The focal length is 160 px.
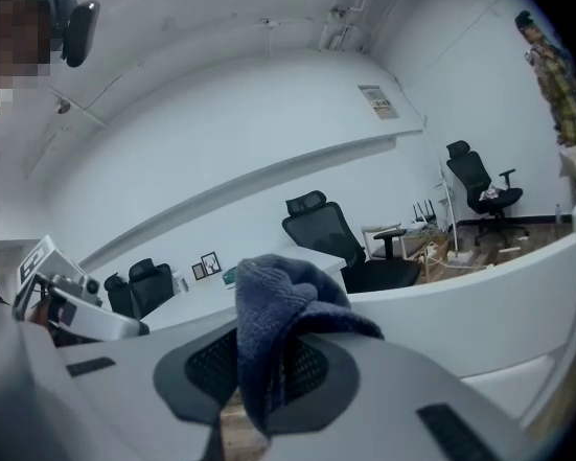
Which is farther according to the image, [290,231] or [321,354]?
[290,231]

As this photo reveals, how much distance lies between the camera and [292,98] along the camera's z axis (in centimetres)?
141.4

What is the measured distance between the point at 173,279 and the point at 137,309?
0.569 meters

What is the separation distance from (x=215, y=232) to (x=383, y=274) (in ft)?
4.503

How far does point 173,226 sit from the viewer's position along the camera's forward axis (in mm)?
1316

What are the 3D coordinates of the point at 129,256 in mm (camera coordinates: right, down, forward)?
(-1719, 267, 1206)

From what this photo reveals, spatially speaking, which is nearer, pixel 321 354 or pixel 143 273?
pixel 321 354

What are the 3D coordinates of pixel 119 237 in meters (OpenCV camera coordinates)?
(-1.708, 0.049, 1.090)

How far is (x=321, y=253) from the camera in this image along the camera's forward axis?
72.0cm

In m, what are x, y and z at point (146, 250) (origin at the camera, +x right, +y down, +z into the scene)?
(-1.456, 0.192, 1.256)

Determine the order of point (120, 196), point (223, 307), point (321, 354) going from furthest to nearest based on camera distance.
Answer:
point (120, 196), point (223, 307), point (321, 354)

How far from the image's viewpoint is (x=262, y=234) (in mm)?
1468

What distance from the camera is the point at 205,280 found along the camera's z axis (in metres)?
1.163

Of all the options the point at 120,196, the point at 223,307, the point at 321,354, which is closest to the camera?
the point at 321,354

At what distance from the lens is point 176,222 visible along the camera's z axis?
132.3cm

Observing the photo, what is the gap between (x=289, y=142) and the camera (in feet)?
4.537

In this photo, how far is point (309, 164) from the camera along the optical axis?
5.114ft

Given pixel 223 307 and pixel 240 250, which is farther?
pixel 240 250

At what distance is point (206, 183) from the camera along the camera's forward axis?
1245 mm

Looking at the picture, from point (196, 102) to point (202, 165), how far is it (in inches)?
30.55

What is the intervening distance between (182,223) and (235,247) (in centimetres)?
58.8

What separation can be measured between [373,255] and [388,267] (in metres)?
0.368

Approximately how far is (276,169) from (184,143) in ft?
3.052
